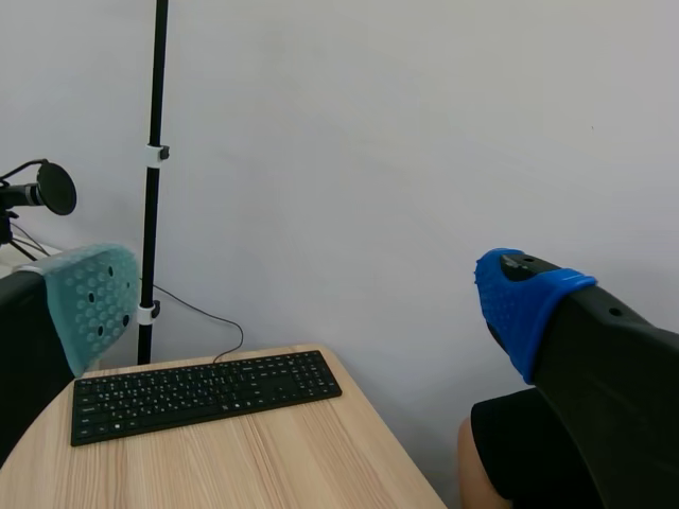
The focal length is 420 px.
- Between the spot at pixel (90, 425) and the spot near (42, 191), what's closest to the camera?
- The spot at pixel (90, 425)
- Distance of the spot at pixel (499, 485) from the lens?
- 24.6 in
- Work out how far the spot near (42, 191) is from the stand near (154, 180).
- 9.8 in
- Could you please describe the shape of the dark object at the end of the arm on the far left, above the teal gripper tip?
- It is round and flat, like a disc.
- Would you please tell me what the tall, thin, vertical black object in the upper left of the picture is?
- It is a black pole with white clamps on it.
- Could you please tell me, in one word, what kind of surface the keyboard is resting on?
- Table
